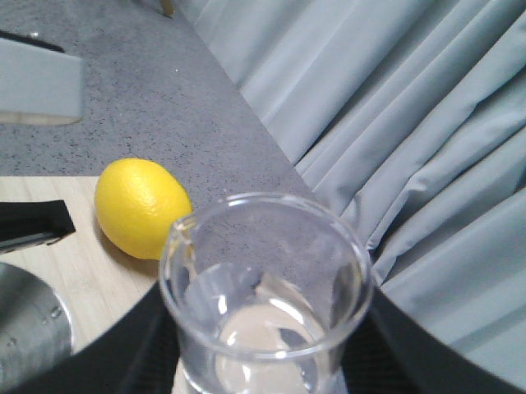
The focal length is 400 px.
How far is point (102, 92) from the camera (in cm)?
47.6
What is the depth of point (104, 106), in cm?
46.0
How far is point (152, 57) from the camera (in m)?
0.616
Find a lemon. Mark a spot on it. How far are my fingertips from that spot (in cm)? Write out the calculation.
Where the fingertips would meet: pixel (268, 297), depth ≈ 11.7 cm
Lemon: pixel (140, 199), depth ≈ 28.7 cm
Ahead = object depth − fingertip depth = 28.7 − 11.7 = 17.0 cm
Right of the fingertips ≈ -9.0 cm
Down from the fingertips ≈ -2.4 cm
Total distance = √(ahead² + right² + down²) = √(17.0² + (-9.0)² + (-2.4)²) = 19.4 cm
